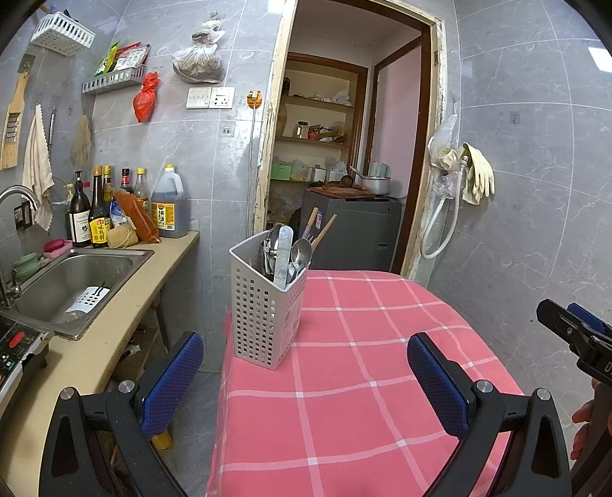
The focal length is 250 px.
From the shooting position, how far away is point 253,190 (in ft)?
2.869

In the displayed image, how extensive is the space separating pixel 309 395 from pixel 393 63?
2.131m

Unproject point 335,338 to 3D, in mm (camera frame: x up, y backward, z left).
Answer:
(-157, -414, -53)

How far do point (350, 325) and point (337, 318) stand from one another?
31 millimetres

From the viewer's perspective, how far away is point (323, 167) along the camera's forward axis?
87.34 inches

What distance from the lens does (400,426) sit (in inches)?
8.91

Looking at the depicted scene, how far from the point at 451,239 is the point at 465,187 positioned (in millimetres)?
270

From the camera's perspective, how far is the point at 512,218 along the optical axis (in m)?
0.656

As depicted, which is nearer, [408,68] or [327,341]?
[327,341]

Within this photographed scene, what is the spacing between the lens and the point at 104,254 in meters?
0.572

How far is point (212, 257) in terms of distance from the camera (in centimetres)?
91.6

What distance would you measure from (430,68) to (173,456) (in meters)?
2.022

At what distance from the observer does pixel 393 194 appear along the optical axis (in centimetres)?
157.1

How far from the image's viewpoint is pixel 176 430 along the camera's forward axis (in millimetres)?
713

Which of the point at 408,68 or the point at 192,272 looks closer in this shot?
the point at 192,272

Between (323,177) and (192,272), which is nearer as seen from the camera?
(192,272)

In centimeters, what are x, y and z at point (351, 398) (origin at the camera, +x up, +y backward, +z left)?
(-19.6, -27.7, -6.0)

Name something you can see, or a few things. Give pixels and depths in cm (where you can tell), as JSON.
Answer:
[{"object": "pink checked tablecloth", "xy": [349, 384], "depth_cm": 30.6}, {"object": "sink", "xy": [77, 280]}, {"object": "white utensil basket", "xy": [265, 308], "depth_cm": 29.1}]
